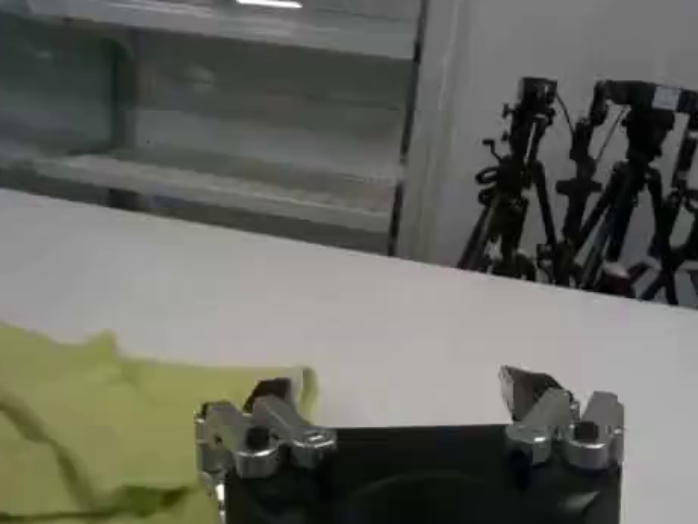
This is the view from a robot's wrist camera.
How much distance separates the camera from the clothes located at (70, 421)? approximately 0.30m
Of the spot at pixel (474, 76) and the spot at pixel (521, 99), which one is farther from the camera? the spot at pixel (474, 76)
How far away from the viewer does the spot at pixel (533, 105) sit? approximately 0.99m
